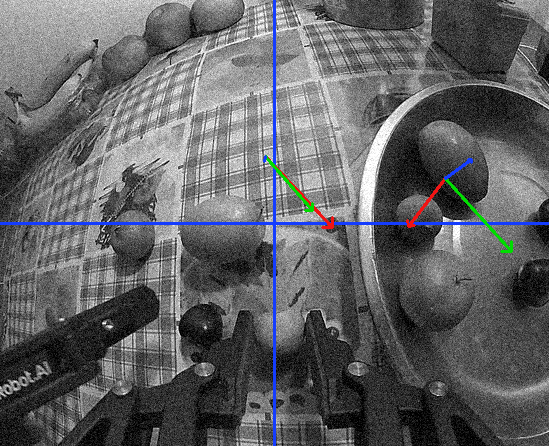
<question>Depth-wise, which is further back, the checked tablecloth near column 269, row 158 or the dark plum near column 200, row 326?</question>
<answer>the checked tablecloth</answer>
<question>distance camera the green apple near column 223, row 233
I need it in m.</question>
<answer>roughly 0.140 m</answer>
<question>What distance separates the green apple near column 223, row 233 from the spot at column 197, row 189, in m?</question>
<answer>roughly 0.076 m</answer>
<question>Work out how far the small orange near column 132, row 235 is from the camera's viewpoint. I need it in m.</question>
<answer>roughly 0.172 m</answer>
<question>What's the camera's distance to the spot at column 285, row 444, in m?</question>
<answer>roughly 0.116 m</answer>
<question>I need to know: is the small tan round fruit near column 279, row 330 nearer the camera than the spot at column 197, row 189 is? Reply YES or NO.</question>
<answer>YES</answer>
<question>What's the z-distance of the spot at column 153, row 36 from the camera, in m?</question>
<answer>roughly 0.303 m</answer>
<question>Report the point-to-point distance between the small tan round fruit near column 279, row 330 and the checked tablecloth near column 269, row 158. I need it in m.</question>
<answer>roughly 0.121 m</answer>
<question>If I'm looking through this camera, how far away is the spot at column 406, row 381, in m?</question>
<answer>roughly 0.090 m</answer>
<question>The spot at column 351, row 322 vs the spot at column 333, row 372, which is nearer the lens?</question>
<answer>the spot at column 333, row 372</answer>
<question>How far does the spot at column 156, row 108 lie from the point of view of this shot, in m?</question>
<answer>roughly 0.261 m</answer>
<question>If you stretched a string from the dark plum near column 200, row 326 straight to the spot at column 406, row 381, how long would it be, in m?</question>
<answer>roughly 0.111 m</answer>
